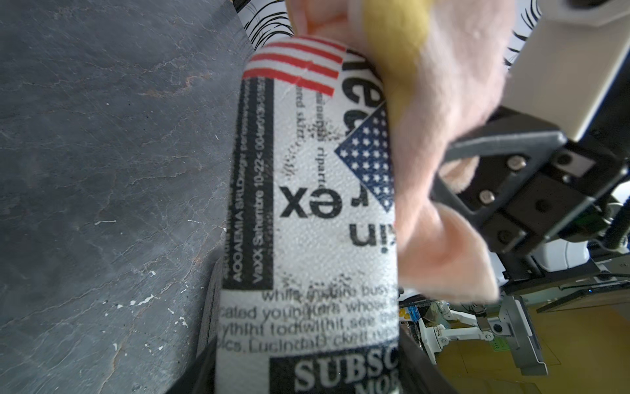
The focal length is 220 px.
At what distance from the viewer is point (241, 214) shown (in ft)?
0.232

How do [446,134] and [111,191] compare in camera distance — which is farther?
[111,191]

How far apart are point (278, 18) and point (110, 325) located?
78.2 centimetres

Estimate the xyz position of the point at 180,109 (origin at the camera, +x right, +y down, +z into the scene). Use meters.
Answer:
(-0.192, -0.122, 0.318)

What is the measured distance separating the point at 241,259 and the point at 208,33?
1.819 feet

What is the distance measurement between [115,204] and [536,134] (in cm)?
31.1

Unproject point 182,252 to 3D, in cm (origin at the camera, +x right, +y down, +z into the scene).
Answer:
(-14.5, 5.5, 24.5)

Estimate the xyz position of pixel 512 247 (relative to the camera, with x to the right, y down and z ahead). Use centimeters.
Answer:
(11.9, 2.7, 13.1)

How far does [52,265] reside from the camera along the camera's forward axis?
6.22 inches

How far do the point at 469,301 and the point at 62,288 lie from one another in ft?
0.836

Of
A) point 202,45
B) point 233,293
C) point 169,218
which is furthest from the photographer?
point 202,45

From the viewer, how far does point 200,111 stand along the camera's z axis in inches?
13.85

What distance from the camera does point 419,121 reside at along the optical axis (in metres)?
0.070

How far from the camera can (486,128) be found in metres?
0.106

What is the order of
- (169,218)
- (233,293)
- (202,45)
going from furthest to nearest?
(202,45)
(169,218)
(233,293)

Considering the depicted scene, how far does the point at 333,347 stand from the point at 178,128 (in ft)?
1.086

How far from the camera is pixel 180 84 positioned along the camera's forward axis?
13.23 inches

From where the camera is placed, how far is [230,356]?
0.064 metres

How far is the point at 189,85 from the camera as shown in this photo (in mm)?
352

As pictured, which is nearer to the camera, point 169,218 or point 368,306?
point 368,306

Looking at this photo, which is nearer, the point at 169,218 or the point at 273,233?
the point at 273,233

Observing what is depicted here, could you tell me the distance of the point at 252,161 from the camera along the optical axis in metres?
0.072

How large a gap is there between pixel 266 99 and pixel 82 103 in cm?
25.4
